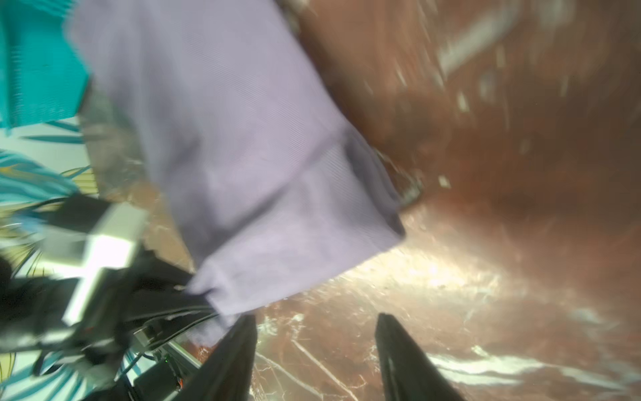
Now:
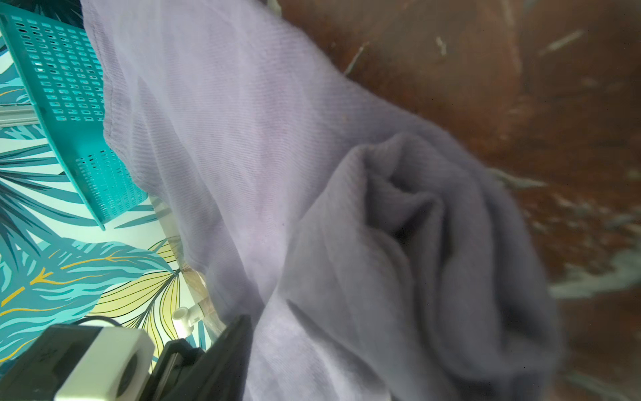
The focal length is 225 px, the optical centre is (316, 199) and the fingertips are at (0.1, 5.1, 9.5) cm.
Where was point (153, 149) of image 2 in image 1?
[135, 67]
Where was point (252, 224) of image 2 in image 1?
[232, 156]
